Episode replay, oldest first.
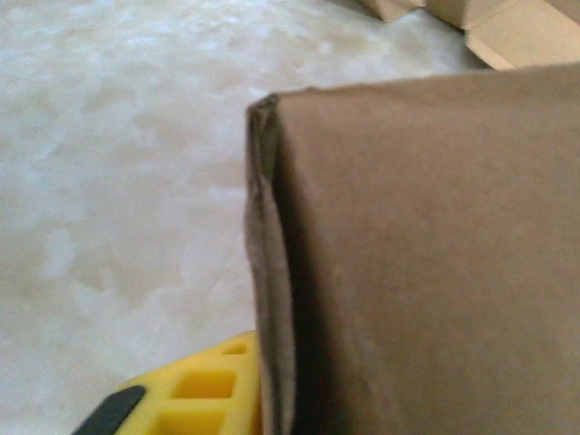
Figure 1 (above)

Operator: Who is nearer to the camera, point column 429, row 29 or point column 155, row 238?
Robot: Point column 155, row 238
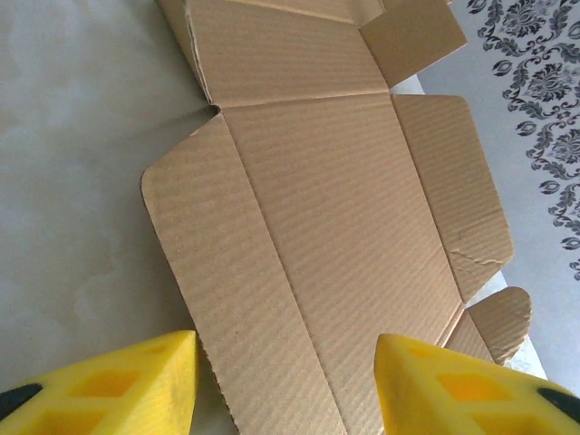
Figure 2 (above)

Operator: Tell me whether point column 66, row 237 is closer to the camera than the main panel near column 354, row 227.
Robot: Yes
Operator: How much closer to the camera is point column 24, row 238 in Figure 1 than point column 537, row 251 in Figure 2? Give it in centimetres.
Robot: 18.2 cm
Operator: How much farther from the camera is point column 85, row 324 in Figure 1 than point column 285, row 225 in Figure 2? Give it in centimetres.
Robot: 2.1 cm
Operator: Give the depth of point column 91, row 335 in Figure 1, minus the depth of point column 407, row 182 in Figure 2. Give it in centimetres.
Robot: -6.1 cm
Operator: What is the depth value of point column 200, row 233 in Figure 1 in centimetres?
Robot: 19.1 cm
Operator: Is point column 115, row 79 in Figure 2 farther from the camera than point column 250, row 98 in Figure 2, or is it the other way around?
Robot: Point column 250, row 98 in Figure 2
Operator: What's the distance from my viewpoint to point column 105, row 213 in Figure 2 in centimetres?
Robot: 9.6 cm
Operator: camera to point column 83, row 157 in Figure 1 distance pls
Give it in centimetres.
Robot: 20.0 cm
